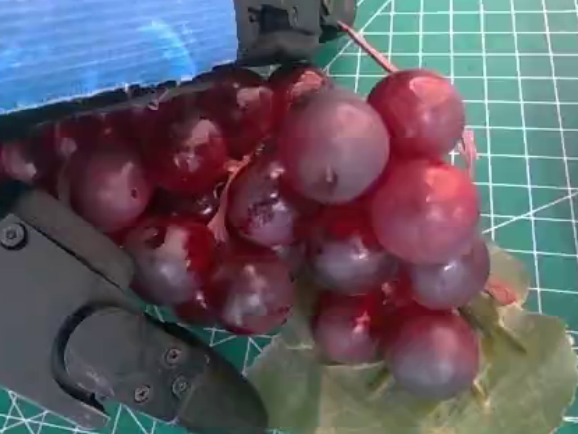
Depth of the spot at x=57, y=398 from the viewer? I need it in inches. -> 3.2 in.
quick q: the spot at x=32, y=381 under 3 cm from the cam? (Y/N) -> N.
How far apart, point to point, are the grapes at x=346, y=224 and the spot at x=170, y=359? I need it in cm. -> 3.9 cm.
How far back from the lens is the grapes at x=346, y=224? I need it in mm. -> 103 mm.
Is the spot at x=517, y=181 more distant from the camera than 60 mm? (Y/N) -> Y.
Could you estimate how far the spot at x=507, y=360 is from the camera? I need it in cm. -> 10.9 cm.
